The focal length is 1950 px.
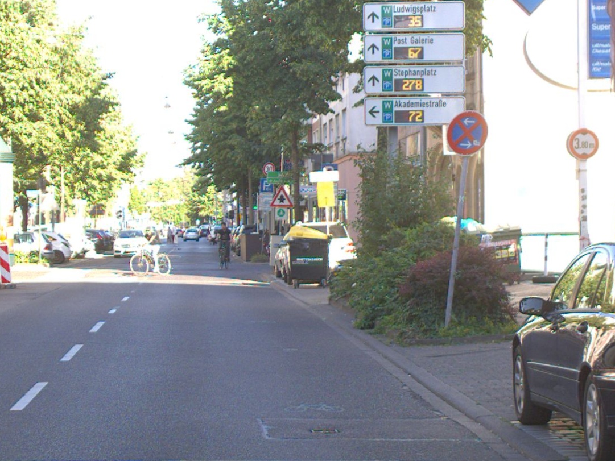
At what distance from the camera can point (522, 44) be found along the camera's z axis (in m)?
47.5

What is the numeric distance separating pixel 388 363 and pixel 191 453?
892cm

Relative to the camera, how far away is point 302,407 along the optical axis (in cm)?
1640

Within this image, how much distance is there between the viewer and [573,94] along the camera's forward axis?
156 feet

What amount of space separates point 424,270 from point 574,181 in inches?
765

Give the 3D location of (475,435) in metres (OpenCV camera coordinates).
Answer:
(1.25, 1.51, 14.49)

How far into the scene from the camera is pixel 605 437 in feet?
40.6

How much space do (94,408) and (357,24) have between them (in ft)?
67.6

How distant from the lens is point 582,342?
13.0 metres

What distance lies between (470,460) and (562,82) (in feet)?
116

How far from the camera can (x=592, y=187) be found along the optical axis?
4728cm

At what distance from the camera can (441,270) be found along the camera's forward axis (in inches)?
1006

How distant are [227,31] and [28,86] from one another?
11797 millimetres

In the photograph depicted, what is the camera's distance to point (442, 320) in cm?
2509

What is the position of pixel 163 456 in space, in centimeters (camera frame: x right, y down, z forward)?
(-96, 150, 1300)

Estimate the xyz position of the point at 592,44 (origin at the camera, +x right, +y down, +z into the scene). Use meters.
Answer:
(6.86, -4.46, 47.35)

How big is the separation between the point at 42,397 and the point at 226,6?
46215 mm

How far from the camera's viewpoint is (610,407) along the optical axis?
483 inches
